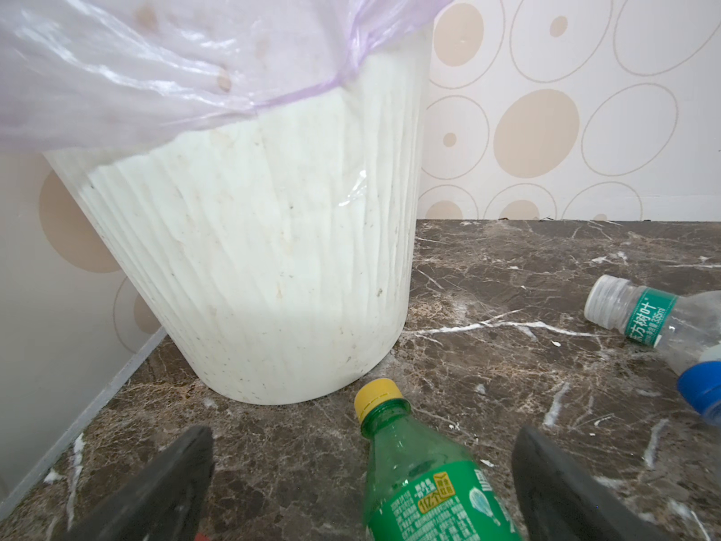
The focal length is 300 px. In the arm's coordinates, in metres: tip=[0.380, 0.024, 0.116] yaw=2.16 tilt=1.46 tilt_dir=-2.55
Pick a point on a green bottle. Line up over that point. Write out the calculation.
Green bottle: pixel (431, 497)
Going straight down, the gripper lands at: (371, 532)
Offset right in the image ≈ 0.026 m
Offset up in the image ≈ 0.006 m
Image right, in the arm's axes = (cos(yaw), sin(yaw)) = (cos(2.16), sin(2.16)) = (-0.556, 0.831)
Image up, in the arm's axes = (-sin(yaw), cos(yaw)) = (-0.831, -0.556)
Move = offset right · image right + offset up · image up = 0.026 · (-0.556, 0.831) + 0.006 · (-0.831, -0.556) = (-0.019, 0.018) m
Target = tip + move = (0.380, 0.024) + (-0.019, 0.018) = (0.361, 0.042) m
Length of the move = √((-0.019)² + 0.018²) = 0.026 m
Lined up before the move (within 0.02 m)? 0.026 ≥ 0.02, so no
